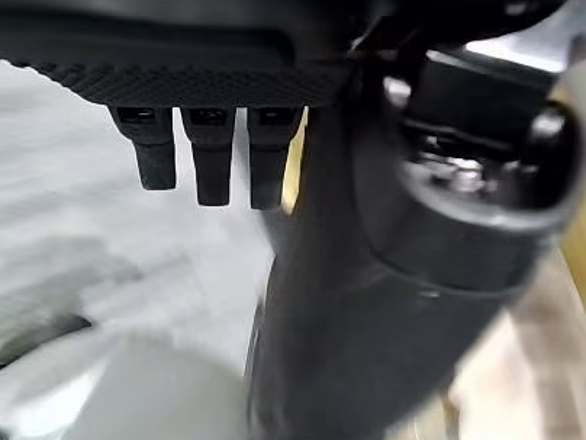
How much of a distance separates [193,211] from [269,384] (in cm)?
56.7

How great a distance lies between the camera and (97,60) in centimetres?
5.8

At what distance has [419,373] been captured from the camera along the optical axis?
0.09 meters

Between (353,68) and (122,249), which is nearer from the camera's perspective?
(353,68)

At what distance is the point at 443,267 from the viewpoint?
0.07 meters

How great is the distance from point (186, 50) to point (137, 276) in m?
0.59

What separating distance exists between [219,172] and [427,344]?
4.19 inches

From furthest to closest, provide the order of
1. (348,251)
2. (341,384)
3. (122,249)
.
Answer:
(122,249) → (341,384) → (348,251)

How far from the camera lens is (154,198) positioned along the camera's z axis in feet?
2.07

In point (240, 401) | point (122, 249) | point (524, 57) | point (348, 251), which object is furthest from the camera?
point (122, 249)

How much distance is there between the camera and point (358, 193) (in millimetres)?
69

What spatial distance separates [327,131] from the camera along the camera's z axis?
7.7 cm

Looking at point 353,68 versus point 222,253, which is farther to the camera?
point 222,253

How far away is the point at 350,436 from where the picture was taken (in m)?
0.11

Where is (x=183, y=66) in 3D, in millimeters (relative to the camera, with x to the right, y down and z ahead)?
(-16, -23, 63)

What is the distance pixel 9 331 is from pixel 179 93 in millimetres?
567

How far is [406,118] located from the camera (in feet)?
0.20

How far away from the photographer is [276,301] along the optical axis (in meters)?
0.11

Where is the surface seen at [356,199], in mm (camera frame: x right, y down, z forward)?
(10, -3, 70)

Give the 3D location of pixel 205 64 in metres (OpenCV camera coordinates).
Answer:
(-0.013, -0.023, 0.062)

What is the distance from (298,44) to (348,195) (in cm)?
2.5

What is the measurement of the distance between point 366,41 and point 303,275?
0.05 metres

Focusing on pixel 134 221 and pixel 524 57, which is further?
pixel 134 221
